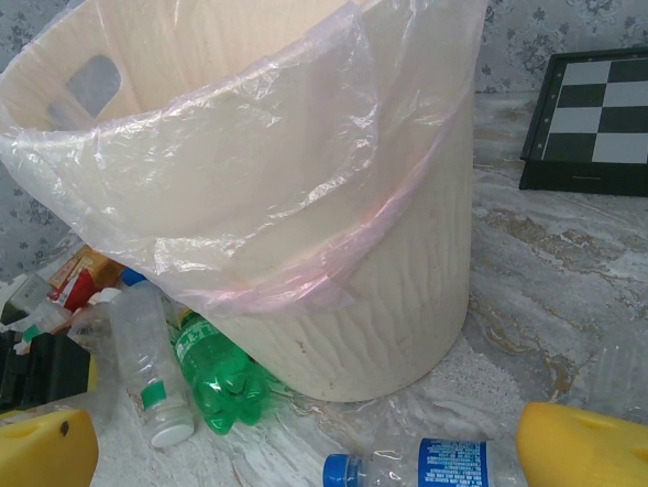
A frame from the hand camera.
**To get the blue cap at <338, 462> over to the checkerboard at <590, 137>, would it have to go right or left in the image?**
right

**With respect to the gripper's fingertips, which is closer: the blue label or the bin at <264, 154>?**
the bin

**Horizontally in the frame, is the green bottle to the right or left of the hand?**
left

